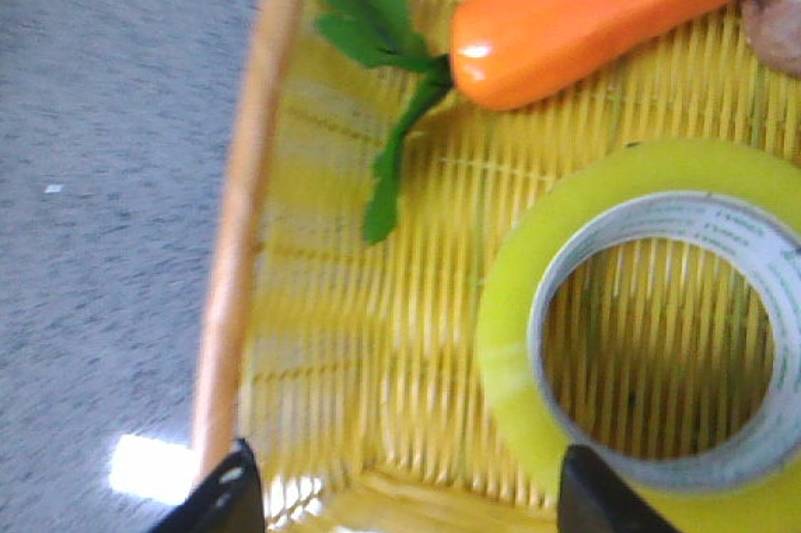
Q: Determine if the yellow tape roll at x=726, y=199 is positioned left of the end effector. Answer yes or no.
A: No
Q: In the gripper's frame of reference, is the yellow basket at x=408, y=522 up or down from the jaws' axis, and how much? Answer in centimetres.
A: 8 centimetres down
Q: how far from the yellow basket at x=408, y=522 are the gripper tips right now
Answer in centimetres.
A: 12 centimetres
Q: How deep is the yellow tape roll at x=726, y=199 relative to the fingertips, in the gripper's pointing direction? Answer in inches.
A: 4 inches
